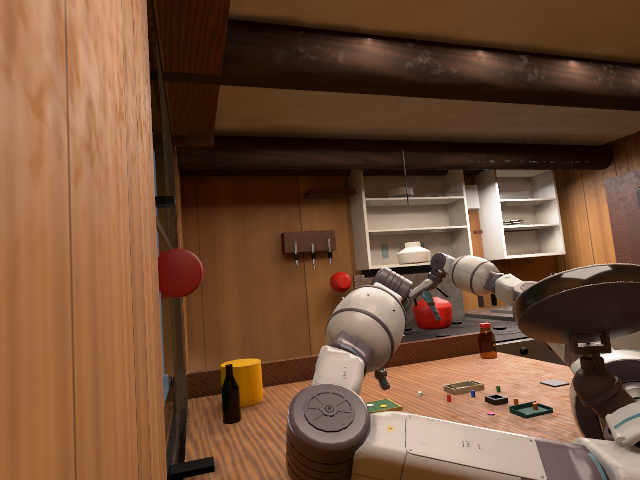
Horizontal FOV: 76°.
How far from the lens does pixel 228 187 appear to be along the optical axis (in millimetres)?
3973

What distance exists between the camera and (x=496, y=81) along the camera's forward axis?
2.26m

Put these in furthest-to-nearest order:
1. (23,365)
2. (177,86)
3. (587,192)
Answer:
(587,192)
(177,86)
(23,365)

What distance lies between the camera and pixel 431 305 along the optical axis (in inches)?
67.76

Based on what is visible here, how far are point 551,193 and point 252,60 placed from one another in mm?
4210

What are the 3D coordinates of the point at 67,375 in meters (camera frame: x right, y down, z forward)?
(-0.148, 0.079, 0.240)

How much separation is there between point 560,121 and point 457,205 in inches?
49.60

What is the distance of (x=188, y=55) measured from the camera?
1697 millimetres

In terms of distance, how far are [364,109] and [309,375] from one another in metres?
1.89

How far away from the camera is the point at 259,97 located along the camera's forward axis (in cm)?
265.6

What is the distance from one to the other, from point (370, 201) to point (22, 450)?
401.0cm

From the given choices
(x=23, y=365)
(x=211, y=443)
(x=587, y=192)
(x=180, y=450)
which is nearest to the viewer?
(x=23, y=365)

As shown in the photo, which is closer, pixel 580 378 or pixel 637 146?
pixel 580 378

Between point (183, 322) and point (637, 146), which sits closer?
point (183, 322)

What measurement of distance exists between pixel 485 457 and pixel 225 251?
11.670ft

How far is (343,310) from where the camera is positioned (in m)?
0.77

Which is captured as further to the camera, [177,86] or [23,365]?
[177,86]

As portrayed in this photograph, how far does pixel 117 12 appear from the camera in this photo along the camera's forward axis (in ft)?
1.66

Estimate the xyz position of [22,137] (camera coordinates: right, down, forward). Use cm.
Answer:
(-13.9, -4.8, 19.2)

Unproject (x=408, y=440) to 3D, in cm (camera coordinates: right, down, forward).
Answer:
(11.5, 26.1, 53.3)

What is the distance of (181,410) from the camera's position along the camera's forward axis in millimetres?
1869

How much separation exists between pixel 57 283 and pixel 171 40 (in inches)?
64.17

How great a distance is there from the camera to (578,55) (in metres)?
2.45
